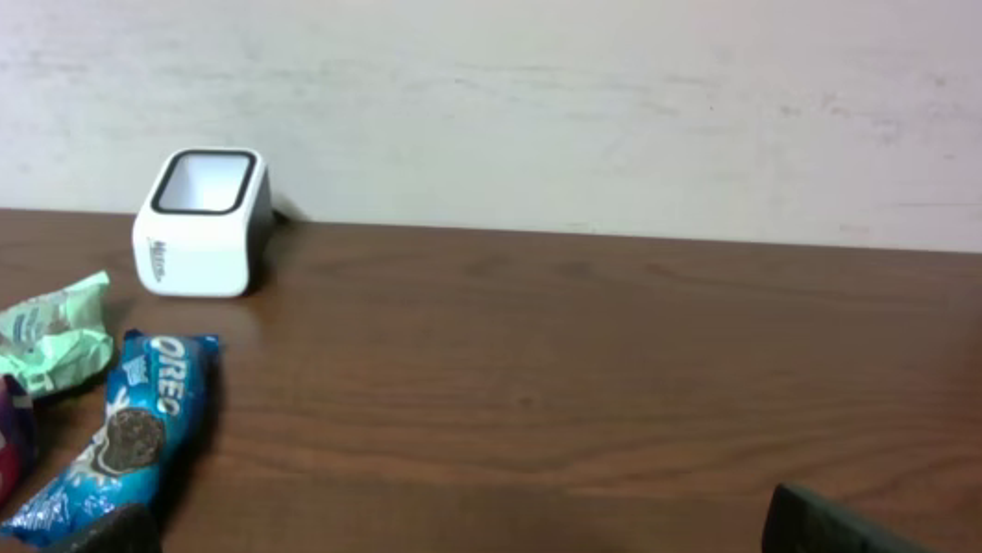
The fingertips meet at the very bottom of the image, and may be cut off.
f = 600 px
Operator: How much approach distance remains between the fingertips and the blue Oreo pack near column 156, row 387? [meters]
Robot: approx. 0.197m
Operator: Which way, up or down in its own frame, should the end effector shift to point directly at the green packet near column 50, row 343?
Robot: down
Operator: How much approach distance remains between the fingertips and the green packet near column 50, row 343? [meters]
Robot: approx. 0.246m
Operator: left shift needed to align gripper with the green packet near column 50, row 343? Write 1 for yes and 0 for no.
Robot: 1
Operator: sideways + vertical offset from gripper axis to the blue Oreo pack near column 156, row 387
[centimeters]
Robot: left by 15.4cm, down by 8.5cm
